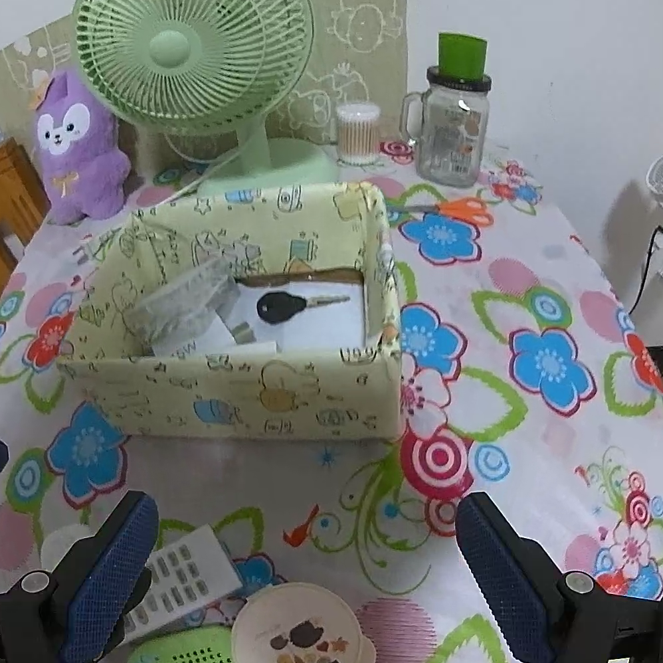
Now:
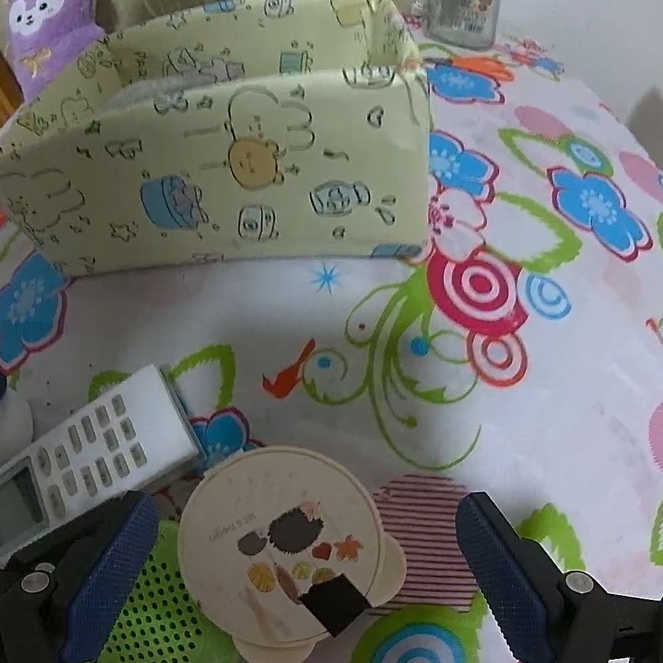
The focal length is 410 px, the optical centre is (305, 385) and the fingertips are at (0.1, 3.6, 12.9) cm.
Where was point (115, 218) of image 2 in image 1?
[171, 413]
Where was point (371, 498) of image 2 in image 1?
[354, 614]
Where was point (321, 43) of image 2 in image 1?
[324, 234]
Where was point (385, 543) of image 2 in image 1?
[362, 640]
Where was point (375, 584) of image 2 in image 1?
out of view
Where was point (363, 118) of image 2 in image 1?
[353, 380]
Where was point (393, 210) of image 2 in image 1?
[374, 422]
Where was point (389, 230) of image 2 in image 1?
[371, 432]
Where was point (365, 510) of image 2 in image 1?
[350, 621]
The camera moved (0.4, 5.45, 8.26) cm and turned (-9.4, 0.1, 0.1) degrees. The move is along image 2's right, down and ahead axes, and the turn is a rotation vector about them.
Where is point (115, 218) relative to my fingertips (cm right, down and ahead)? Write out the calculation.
Match in image 1: (171, 413)
Lens distortion: too large to triangulate
Depth ~ 16.4 cm
Right of the camera ~ -8.8 cm
Down from the camera ~ -7.7 cm
From the fingertips = (right, down, depth) - fingertips = (-8.8, -7.7, 16.4) - (0.1, 3.6, 12.9) = (-8.9, -11.3, 3.5) cm
Between the fingers? no
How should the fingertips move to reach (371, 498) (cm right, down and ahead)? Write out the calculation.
Match in image 1: (354, 614)
Lens distortion: too large to triangulate
Depth ~ 14.3 cm
Right of the camera ~ 2.4 cm
Down from the camera ~ 4.1 cm
From the fingertips = (right, down, depth) - fingertips = (2.4, 4.1, 14.3) - (0.1, 3.6, 12.9) = (2.3, 0.5, 1.4) cm
Between the fingers? maybe
